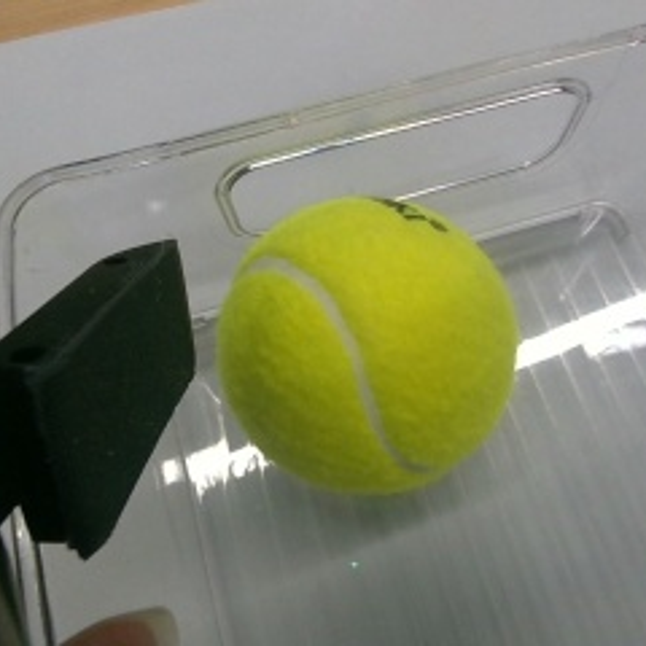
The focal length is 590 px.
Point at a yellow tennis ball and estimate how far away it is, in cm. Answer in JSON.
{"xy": [364, 345], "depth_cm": 10.9}
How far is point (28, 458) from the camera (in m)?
0.067
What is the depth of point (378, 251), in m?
0.113
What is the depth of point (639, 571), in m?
0.149
